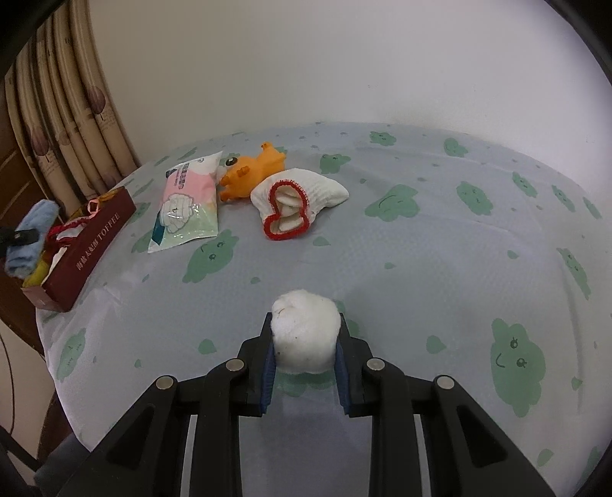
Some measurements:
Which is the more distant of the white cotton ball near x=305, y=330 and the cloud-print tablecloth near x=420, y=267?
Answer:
the cloud-print tablecloth
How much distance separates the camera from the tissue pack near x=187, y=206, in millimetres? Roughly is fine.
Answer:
223 millimetres
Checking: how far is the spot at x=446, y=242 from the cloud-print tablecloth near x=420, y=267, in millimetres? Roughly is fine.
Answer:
38 millimetres
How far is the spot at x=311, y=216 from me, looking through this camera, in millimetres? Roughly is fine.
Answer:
185 millimetres
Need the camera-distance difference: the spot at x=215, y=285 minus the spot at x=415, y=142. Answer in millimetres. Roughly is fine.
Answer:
-135 millimetres
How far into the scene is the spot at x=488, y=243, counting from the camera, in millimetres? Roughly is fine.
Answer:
151 millimetres
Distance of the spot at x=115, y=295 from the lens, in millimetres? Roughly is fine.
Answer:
182 millimetres
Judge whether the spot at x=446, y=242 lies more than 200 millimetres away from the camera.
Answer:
nope
